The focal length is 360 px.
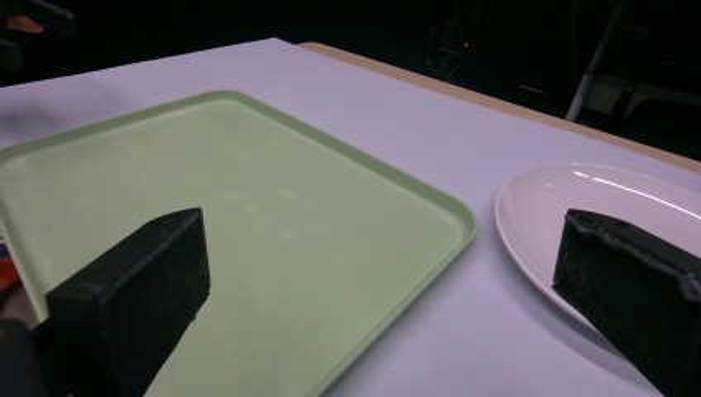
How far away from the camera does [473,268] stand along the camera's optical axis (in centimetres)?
25.5

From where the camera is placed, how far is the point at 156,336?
0.067m

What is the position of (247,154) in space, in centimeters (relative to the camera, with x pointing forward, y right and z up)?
(36.4, -10.4, 4.4)

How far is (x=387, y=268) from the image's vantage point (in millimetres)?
245

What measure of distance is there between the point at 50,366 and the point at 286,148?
0.334m

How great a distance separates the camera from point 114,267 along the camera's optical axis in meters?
0.061

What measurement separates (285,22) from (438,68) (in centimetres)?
102.4

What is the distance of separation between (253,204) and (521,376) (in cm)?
22.2

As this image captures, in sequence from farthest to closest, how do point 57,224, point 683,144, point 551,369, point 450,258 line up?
1. point 683,144
2. point 57,224
3. point 450,258
4. point 551,369

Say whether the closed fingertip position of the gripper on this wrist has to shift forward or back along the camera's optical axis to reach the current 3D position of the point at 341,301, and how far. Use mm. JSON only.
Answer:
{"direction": "forward", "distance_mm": 110}

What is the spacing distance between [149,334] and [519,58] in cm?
231.4

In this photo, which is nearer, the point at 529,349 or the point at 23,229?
the point at 529,349

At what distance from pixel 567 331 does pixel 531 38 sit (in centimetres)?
211.1

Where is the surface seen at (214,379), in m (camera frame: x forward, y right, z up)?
(0.182, -0.069, -0.092)

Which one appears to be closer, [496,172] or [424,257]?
[424,257]

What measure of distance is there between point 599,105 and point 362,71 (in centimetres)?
152.1

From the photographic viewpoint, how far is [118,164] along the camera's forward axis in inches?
13.54

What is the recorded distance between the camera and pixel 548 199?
0.313 m

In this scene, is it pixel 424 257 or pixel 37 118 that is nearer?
pixel 424 257

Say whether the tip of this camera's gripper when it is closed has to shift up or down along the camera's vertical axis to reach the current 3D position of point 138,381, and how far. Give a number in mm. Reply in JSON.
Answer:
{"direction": "down", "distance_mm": 25}

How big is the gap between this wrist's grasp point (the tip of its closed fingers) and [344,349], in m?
0.115

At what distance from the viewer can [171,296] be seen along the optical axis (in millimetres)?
72

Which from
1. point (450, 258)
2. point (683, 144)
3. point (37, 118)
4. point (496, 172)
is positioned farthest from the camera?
point (683, 144)

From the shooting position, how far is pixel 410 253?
10.12 inches

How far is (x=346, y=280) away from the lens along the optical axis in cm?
23.6

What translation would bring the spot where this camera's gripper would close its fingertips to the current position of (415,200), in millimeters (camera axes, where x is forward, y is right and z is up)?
(195, 47, 4)

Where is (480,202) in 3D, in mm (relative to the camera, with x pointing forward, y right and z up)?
(318, 115, -4)
